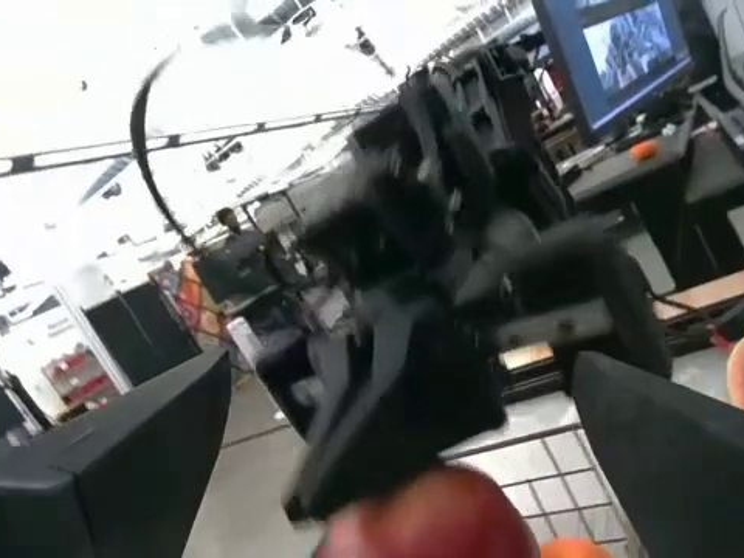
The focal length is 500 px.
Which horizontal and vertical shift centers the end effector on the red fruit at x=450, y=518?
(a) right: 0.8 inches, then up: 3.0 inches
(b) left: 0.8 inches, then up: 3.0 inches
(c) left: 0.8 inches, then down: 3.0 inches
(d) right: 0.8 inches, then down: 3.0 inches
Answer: d
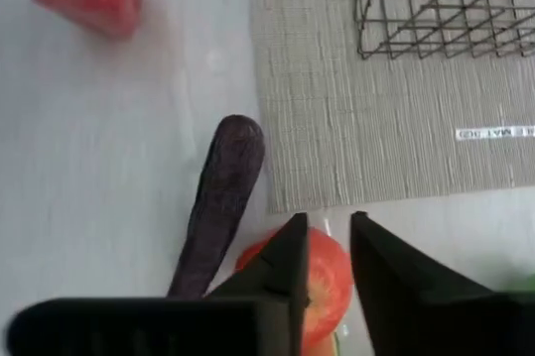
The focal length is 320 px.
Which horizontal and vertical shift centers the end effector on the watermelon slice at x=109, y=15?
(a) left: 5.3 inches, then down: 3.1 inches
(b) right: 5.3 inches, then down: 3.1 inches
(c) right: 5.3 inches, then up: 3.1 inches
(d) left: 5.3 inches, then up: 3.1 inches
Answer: d
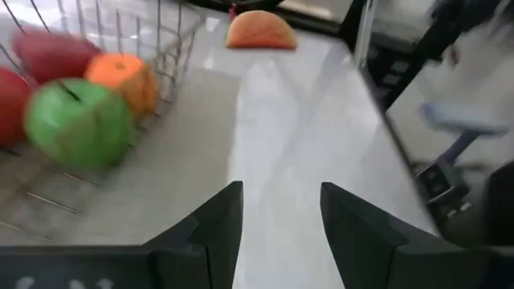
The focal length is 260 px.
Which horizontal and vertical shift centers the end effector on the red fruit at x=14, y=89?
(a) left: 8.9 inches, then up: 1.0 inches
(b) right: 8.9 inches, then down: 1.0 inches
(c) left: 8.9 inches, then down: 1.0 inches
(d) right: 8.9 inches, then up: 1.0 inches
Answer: a
